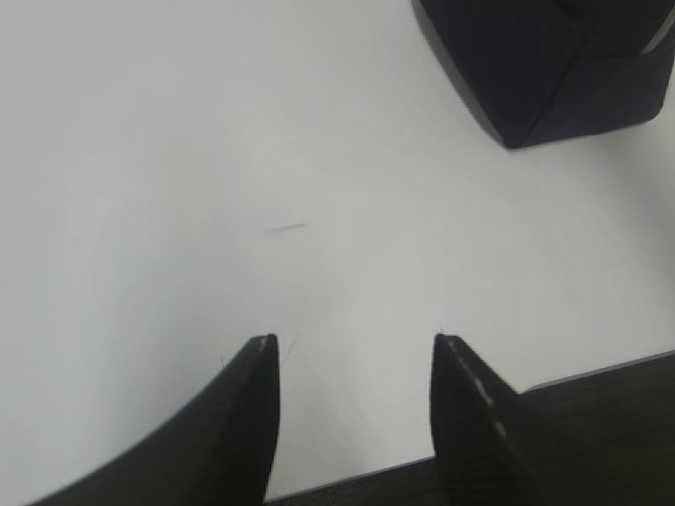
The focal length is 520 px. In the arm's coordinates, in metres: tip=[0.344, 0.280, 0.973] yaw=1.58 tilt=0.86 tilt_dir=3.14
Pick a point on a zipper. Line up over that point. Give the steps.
Zipper: pixel (671, 20)
Spot straight below the gripper: (333, 459)
Gap right in the image ~ 0.226 m
Gap up in the image ~ 0.274 m
Image right, in the arm's axes = (cos(yaw), sin(yaw)) = (cos(1.58), sin(1.58)) = (-0.009, 1.000)
Image up, in the arm's axes = (-sin(yaw), cos(yaw)) = (-1.000, -0.009)
Move = gap right * image right + gap up * image up = 0.226 * (-0.009, 1.000) + 0.274 * (-1.000, -0.009) = (-0.276, 0.224) m
Goal = tip + move = (0.344, 0.280) + (-0.276, 0.224) = (0.068, 0.504) m
Length of the move = sqrt((-0.276)**2 + 0.224**2) = 0.355 m
Lined up already (within 0.02 m)? 0.355 >= 0.02, so no
